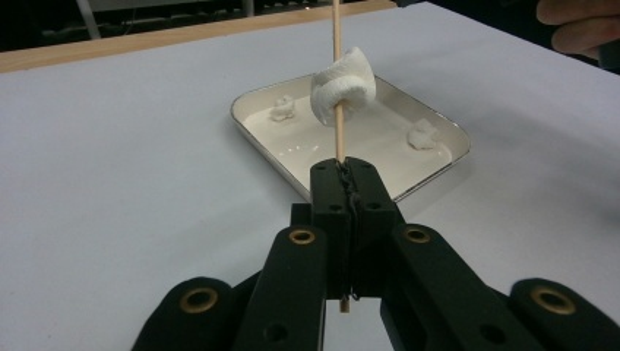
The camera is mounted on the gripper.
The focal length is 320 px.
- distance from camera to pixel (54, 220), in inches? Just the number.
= 7.3
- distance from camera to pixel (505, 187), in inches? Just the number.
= 9.4
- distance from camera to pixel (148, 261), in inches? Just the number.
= 6.8
